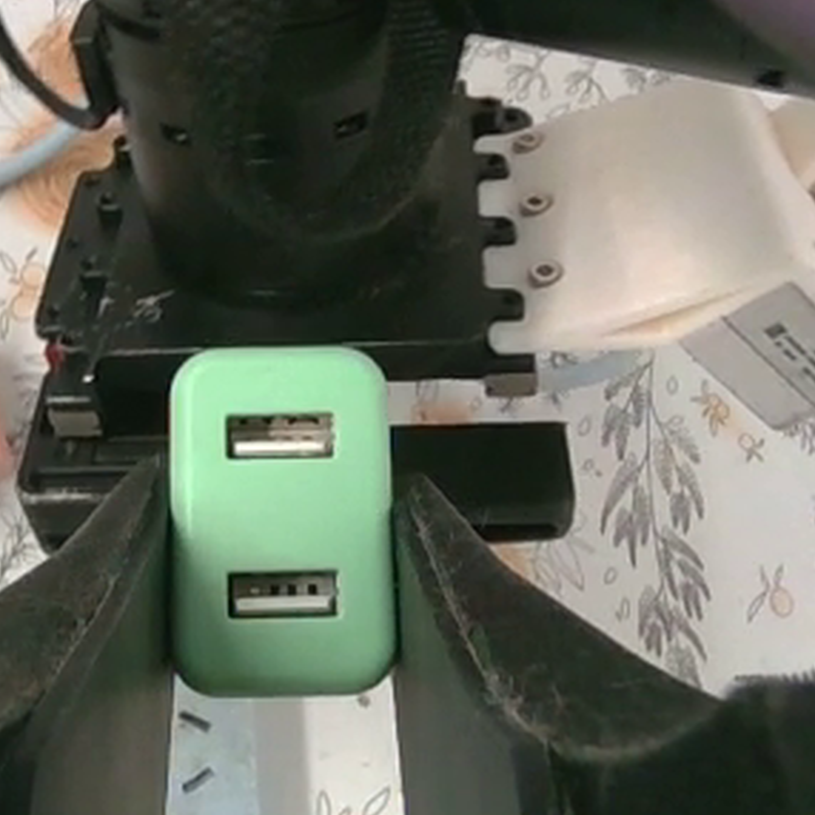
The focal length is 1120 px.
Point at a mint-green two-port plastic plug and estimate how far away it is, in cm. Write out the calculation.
Pixel: (274, 474)
Endpoints: (277, 349), (284, 697)
Size in pixels = √((284 − 277)² + (697 − 349)²) = 348 px
Actual size ≈ 3.9 cm
Distance from the camera = focal length × actual size / size in pixels = 1120 × 3.9 / 348 = 12.6 cm
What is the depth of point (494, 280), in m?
0.20
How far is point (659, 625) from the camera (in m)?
0.34
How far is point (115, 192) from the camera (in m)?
0.23
